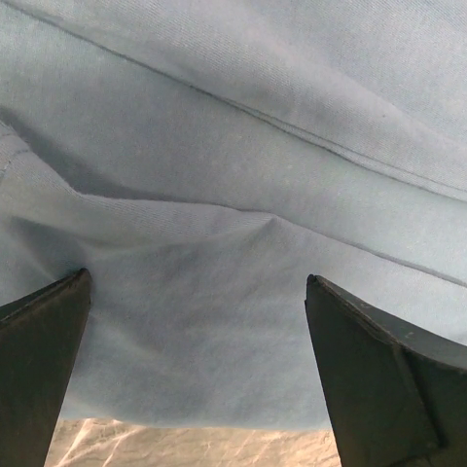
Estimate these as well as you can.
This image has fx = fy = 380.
Question: whats the distance gripper tips -> the cloth at pixel (208, 153)
Measure in inches.
Answer: 2.0 inches

